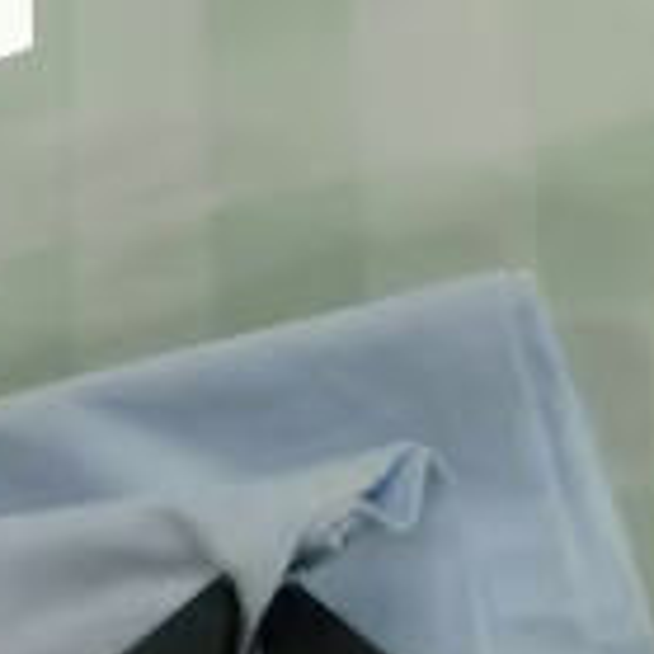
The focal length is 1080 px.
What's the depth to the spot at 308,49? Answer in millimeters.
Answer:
272 millimeters
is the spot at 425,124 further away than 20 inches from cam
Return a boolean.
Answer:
false
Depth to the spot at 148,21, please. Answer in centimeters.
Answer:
29 centimeters
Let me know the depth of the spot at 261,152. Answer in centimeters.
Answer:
27 centimeters
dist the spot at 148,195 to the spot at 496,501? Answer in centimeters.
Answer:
12 centimeters
